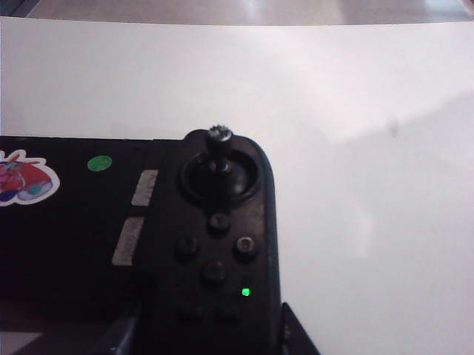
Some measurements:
is the cartoon sticker located at (28, 181) left of the jaws
Answer: yep
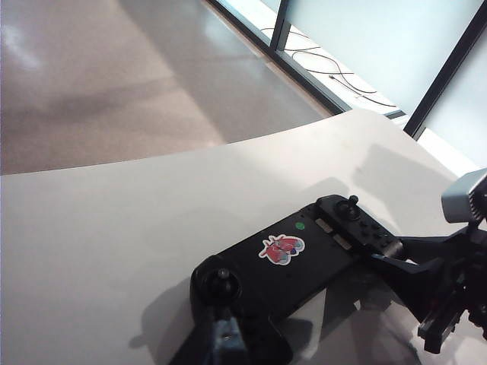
is the cartoon sticker located at (281, 247) left of the jaws
Answer: nope
